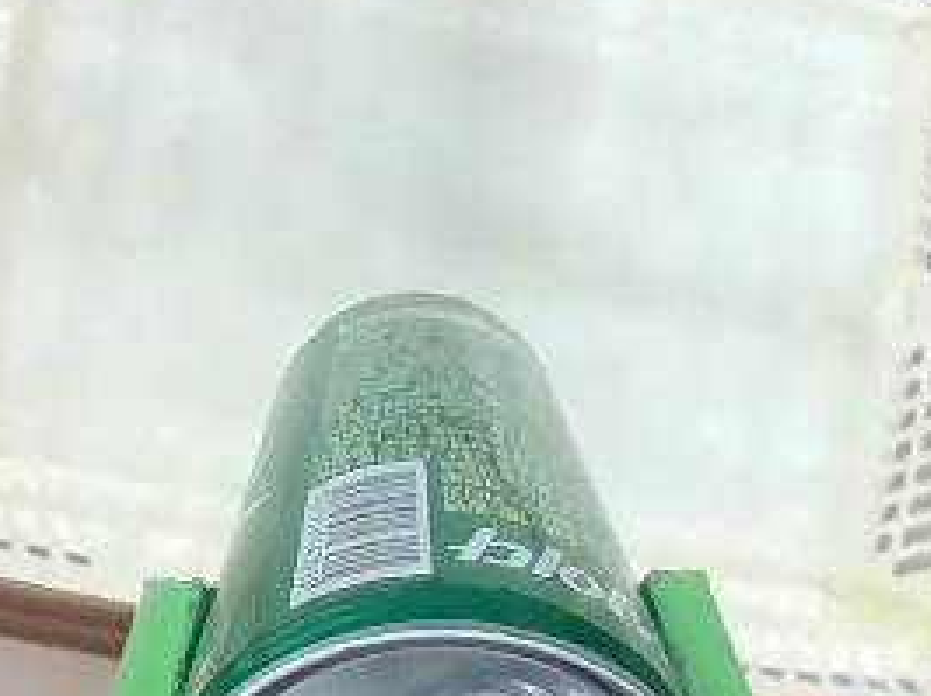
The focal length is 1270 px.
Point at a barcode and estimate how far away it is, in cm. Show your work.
Location: (365, 533)
Endpoints: (303, 543), (425, 514)
Size in pixels = sqrt((425 - 303)**2 + (543 - 514)**2) = 125 px
Physical size ~ 1.2 cm
Depth = focal length * physical size / size in pixels = 1270 * 1.2 / 125 = 12.2 cm
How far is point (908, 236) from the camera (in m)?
0.46
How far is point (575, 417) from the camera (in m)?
0.48
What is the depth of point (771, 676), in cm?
33.2
